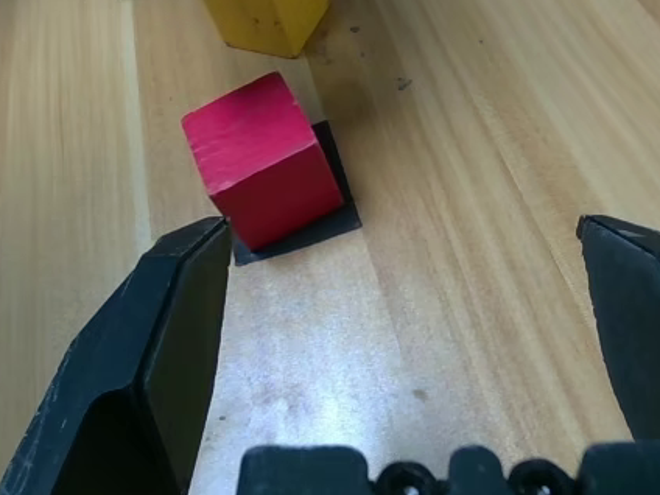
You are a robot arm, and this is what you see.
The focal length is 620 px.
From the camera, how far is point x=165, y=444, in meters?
~0.089 m
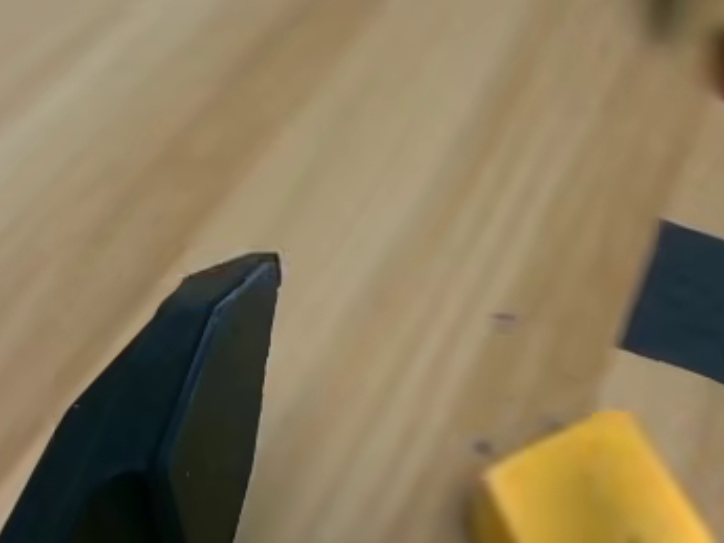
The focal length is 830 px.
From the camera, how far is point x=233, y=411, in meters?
~0.102 m
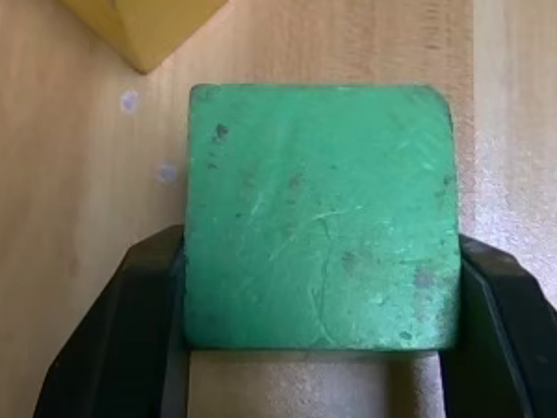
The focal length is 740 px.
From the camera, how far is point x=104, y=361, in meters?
~0.083 m
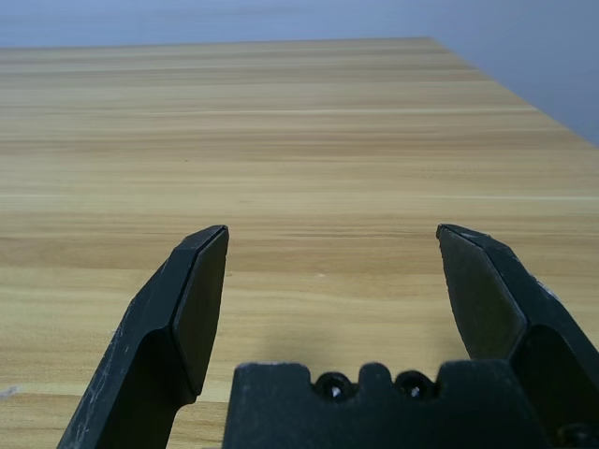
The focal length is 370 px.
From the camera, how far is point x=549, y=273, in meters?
~0.214 m
